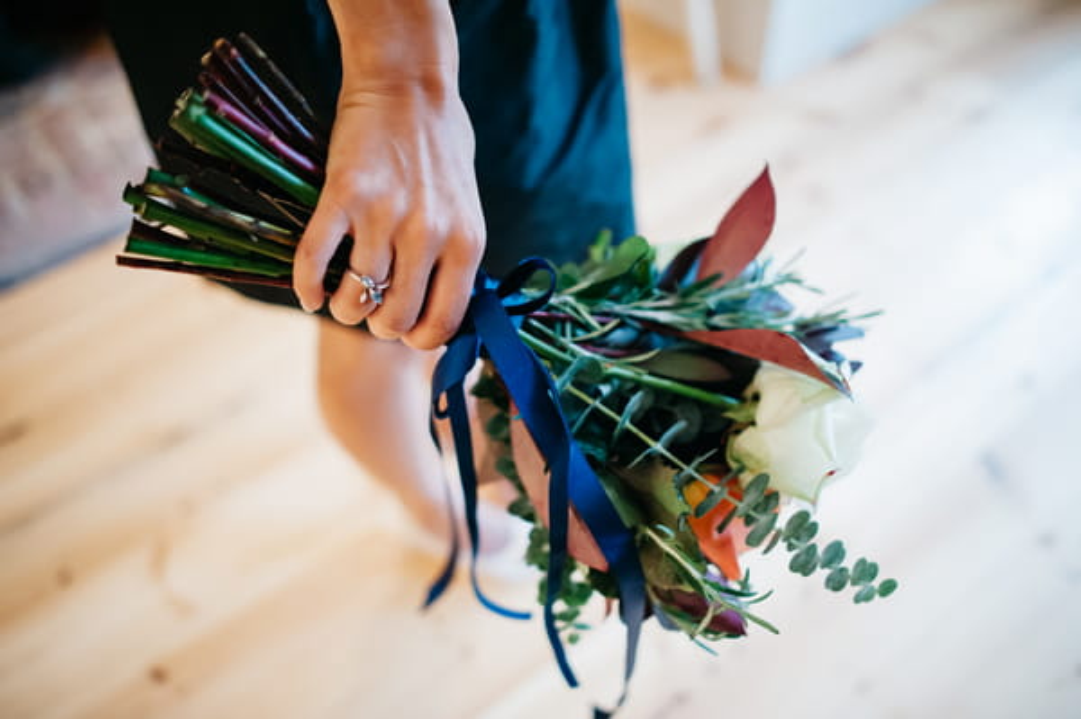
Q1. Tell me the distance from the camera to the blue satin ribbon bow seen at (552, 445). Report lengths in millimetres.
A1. 530

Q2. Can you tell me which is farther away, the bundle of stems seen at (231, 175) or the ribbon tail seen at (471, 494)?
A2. ribbon tail

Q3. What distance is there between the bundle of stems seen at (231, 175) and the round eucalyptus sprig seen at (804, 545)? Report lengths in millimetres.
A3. 321

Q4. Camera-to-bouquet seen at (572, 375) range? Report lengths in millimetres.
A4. 556

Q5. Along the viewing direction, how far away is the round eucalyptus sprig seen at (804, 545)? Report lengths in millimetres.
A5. 515

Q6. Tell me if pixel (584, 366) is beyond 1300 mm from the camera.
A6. No.

